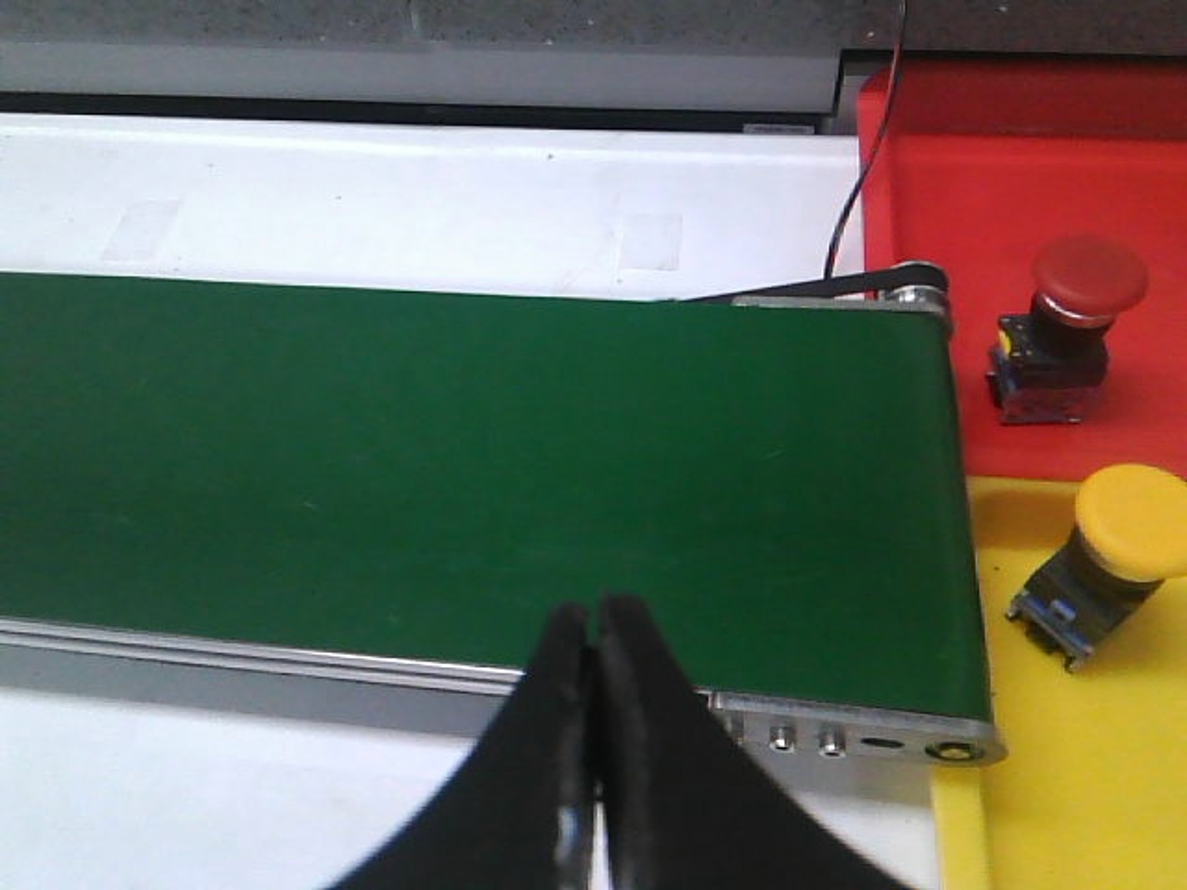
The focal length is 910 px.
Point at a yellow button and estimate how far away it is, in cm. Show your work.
Pixel: (1132, 505)
Opposite edges: (1131, 464), (1131, 579)
Size in pixels = 579 - 464 = 115 px
Physical size ≈ 3.6 cm
Depth = focal length * physical size / size in pixels = 910 * 3.6 / 115 = 28.5 cm
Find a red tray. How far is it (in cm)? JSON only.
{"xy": [1008, 156], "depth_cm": 47.9}
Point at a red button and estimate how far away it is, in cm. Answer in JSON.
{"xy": [1085, 273], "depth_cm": 32.9}
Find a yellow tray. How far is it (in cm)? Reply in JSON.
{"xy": [1082, 807], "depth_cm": 29.7}
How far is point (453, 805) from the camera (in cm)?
7.1
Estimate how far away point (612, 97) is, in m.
0.52
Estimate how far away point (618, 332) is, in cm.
34.1
